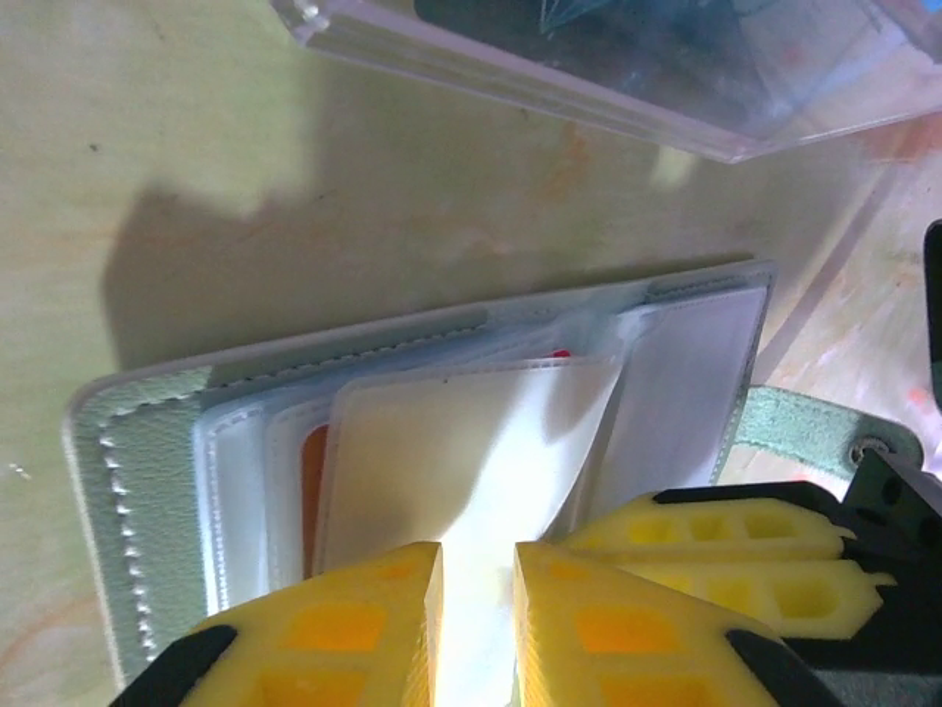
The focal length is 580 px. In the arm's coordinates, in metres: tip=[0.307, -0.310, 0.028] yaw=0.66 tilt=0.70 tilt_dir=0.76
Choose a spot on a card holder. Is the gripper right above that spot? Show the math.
Card holder: at (140, 486)
Spot straight below the gripper: (461, 519)
Offset right in the image ~ -0.043 m
Offset up in the image ~ 0.023 m
Image right, in the arm's axes = (cos(yaw), sin(yaw)) = (cos(0.66), sin(0.66)) = (0.790, 0.613)
Image up, in the arm's axes = (-sin(yaw), cos(yaw)) = (-0.613, 0.790)
Move = offset right * image right + offset up * image up = -0.043 * (0.790, 0.613) + 0.023 * (-0.613, 0.790) = (-0.048, -0.008) m
New position = tip + move = (0.307, -0.310) + (-0.048, -0.008) = (0.259, -0.318) m
Length of the move = sqrt((-0.048)**2 + (-0.008)**2) = 0.049 m
Lined up (within 0.02 m)? 0.049 >= 0.02, so no
